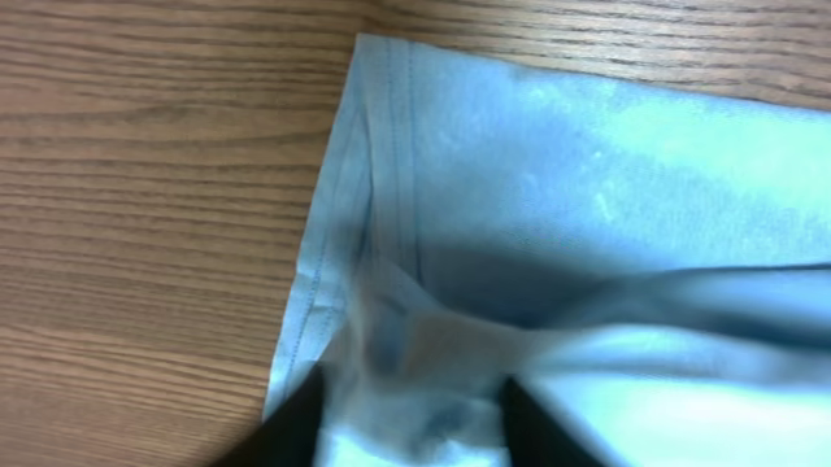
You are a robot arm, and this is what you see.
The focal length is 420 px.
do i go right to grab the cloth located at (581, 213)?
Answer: Yes
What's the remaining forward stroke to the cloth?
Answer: 7.1 cm
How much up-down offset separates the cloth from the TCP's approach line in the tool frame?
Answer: Up: 1.1 cm
